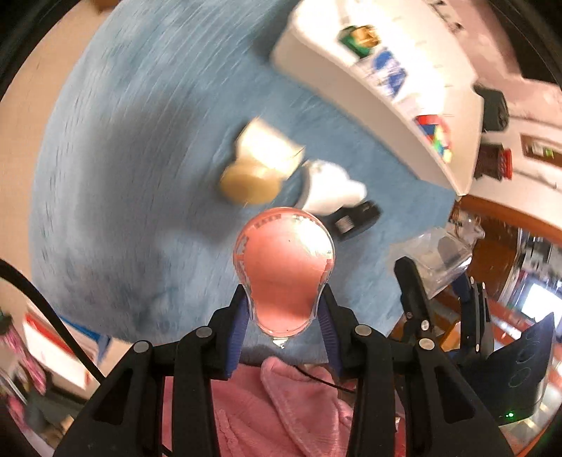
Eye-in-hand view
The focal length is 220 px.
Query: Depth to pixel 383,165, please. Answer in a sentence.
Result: In this image, the depth of pixel 383,165 is roughly 262 mm.
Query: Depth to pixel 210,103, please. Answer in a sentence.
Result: In this image, the depth of pixel 210,103 is roughly 171 mm.
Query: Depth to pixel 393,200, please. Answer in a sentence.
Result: In this image, the depth of pixel 393,200 is roughly 288 mm.
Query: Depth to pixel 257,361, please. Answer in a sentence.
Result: In this image, the depth of pixel 257,361 is roughly 296 mm.
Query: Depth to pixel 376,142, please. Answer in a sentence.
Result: In this image, the depth of pixel 376,142 is roughly 247 mm.
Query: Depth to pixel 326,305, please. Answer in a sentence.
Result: In this image, the depth of pixel 326,305 is roughly 97 mm.
